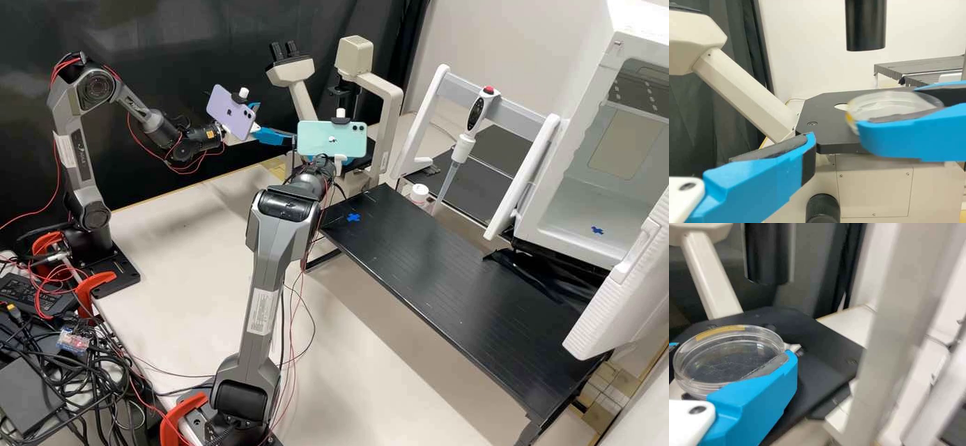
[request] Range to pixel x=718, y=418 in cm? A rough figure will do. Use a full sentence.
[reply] Relative to the camera, pixel x=718, y=418 sits at a depth of 7cm.
